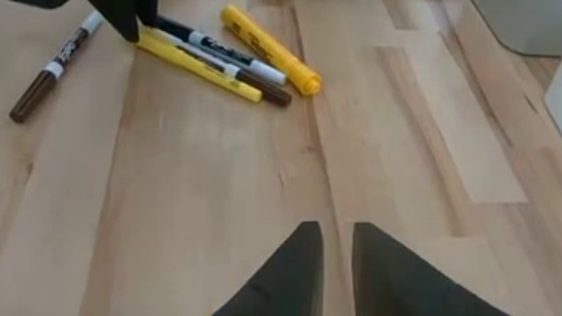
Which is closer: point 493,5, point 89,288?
point 89,288
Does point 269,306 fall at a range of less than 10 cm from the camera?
yep
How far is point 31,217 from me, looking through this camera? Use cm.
27.2
